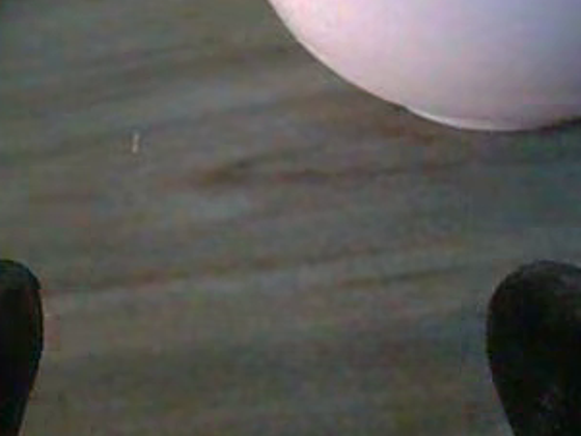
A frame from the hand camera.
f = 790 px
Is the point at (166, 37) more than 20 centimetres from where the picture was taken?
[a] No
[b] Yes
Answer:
[b]
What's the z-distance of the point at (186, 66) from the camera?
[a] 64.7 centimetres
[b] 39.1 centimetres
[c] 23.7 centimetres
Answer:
[c]
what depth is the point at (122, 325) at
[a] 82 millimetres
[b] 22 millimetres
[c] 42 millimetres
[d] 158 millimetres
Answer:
[d]
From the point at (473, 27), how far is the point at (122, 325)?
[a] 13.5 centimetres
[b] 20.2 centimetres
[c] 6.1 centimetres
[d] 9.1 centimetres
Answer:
[d]
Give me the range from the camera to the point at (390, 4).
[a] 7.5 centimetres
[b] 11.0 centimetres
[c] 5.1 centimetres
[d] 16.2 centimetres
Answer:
[d]
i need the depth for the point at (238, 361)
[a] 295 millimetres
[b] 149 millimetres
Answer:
[b]
